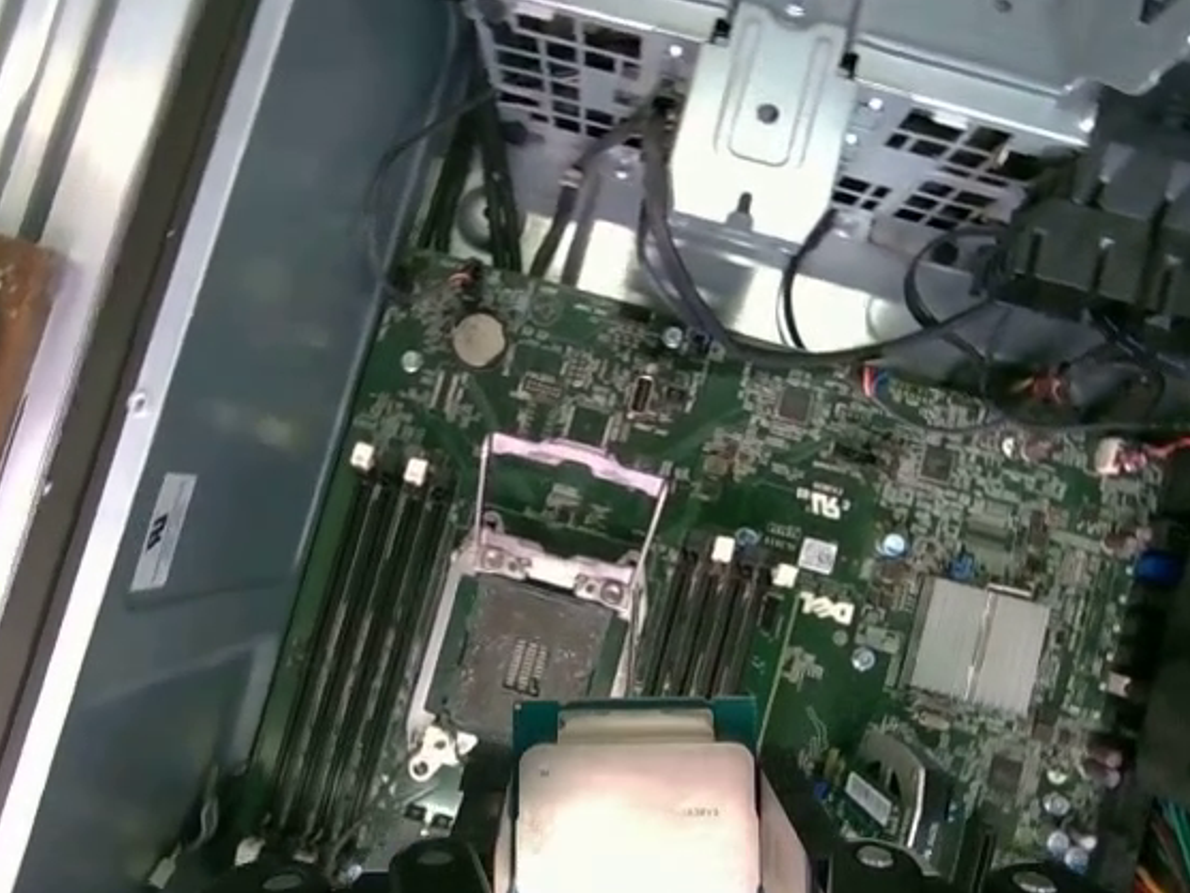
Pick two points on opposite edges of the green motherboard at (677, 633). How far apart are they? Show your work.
True span ≈ 29.9 cm
Edges: (315, 538), (1088, 741)
Span in the image = √((1088 - 315)² + (741 - 538)²) = 799 px
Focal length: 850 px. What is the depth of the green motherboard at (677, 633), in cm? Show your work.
Distance from the camera = focal length × true span / span in the image = 850 × 29.9 / 799 = 31.8 cm
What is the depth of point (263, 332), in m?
0.235
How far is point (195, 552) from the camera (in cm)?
23.3
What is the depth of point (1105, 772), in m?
0.307
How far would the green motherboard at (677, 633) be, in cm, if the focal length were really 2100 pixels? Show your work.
Distance from the camera = focal length × true span / span in the image = 2100 × 29.9 / 799 = 78.6 cm
